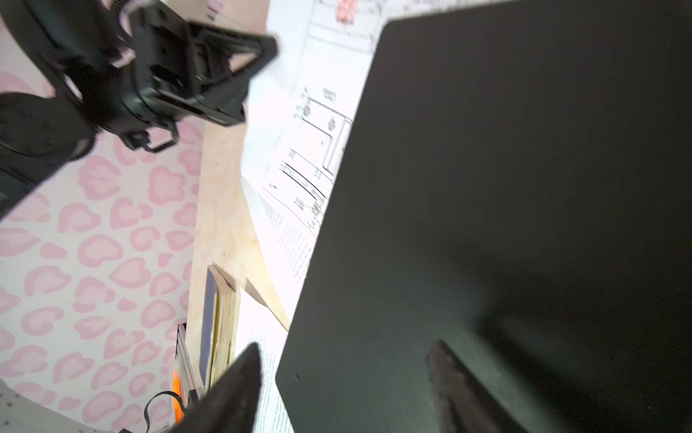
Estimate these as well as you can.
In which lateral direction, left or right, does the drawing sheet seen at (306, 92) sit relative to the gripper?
Left.

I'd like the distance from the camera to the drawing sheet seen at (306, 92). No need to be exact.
23 centimetres.

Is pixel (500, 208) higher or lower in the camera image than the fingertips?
Higher.

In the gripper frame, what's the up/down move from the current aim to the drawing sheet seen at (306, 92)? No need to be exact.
8 centimetres up.

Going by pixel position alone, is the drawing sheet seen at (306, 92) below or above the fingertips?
Above.

